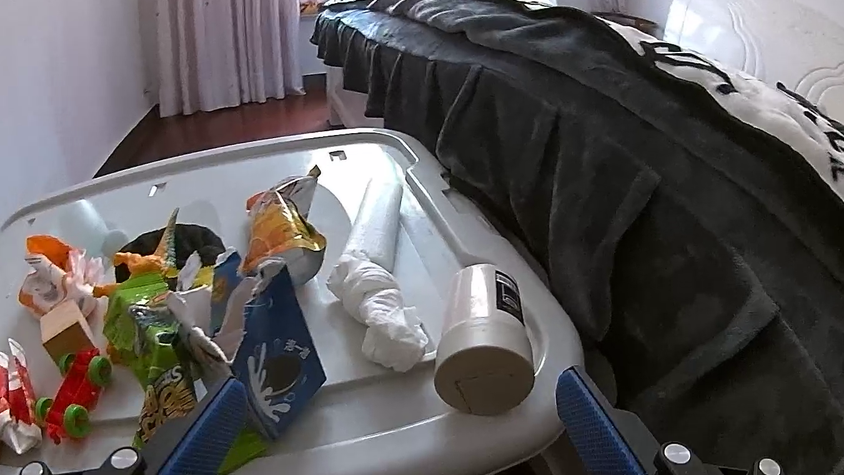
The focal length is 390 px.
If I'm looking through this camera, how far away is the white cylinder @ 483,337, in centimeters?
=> 17.2 centimeters.
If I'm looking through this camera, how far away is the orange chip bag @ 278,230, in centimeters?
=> 25.6 centimeters.
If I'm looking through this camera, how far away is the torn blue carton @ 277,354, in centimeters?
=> 16.3 centimeters.
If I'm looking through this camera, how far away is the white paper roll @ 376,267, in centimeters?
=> 24.1 centimeters.
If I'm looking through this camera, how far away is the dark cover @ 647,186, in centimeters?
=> 20.4 centimeters.
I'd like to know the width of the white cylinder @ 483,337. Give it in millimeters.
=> 46 millimeters.
